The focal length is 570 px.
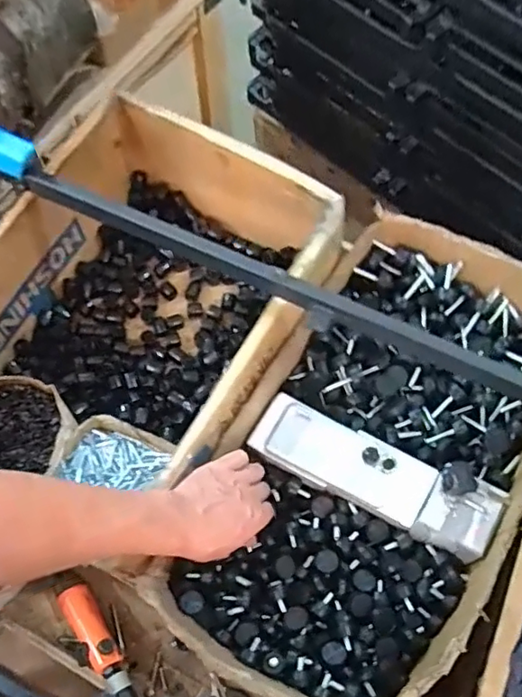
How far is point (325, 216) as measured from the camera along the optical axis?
737 mm

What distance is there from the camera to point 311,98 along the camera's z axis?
1821 mm

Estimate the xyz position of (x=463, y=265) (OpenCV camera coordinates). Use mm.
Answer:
(268, -86, 796)

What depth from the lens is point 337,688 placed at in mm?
554

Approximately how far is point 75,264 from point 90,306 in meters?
0.059

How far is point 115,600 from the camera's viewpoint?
2.335ft

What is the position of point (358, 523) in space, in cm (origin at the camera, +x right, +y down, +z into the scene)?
(12.1, 22.5, 66.5)

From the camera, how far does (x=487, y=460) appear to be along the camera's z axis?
0.682 meters

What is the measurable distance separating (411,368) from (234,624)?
41.7cm

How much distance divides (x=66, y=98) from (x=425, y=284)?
717mm

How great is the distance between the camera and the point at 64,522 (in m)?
0.414

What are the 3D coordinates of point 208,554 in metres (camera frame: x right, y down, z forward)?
(-0.051, 0.211, 0.528)

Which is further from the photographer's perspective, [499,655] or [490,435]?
[490,435]

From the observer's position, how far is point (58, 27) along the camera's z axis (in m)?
0.933

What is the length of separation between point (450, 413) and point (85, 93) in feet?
2.804

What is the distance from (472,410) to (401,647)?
0.319 metres

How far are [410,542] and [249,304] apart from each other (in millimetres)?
408

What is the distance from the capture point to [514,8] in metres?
1.206

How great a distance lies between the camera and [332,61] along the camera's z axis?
1690 mm
